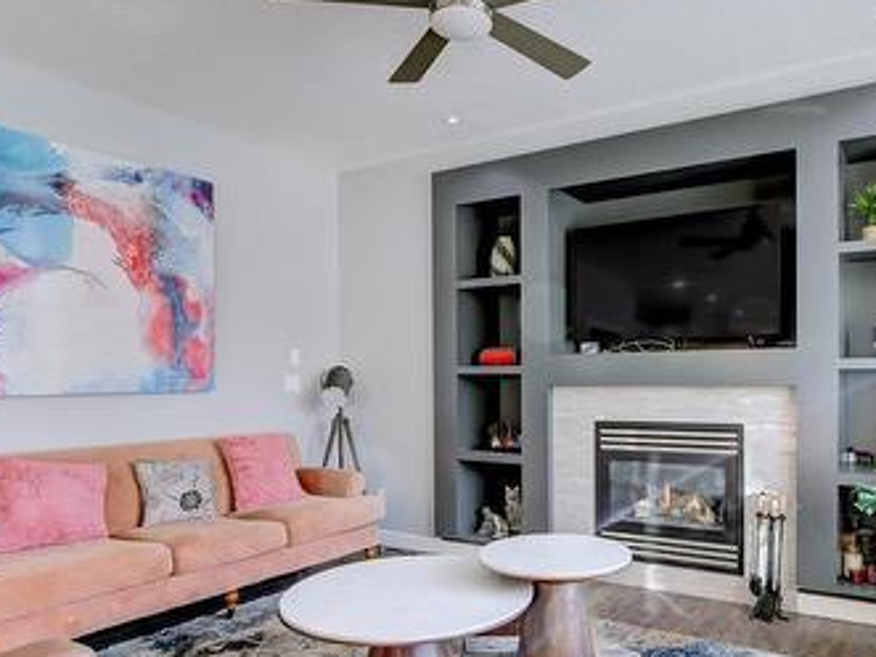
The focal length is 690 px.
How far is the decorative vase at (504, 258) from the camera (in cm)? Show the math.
Edge pixels: (502, 234), (503, 276)
Real size ~ 28.2 cm
Apparent size = sqrt((503 - 502)**2 + (276 - 234)**2) = 42 px
Depth = focal length * real size / apparent size = 690 * 28.2 / 42 = 463.3 cm
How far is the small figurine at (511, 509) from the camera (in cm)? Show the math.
Edge pixels: (512, 484), (512, 535)
Real size ~ 34.1 cm
Apparent size = 535 - 484 = 51 px
Depth = focal length * real size / apparent size = 690 * 34.1 / 51 = 461.4 cm
